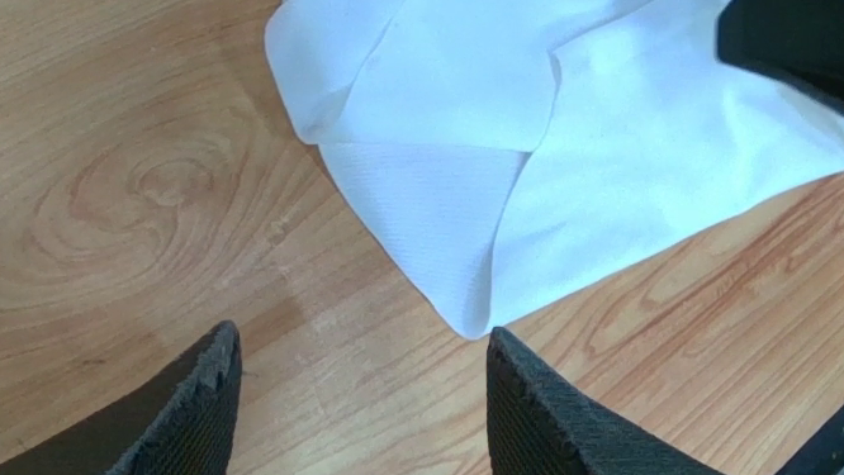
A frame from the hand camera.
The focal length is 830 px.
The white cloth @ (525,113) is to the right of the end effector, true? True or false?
True.
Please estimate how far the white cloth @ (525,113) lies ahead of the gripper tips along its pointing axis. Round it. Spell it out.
Eight centimetres.
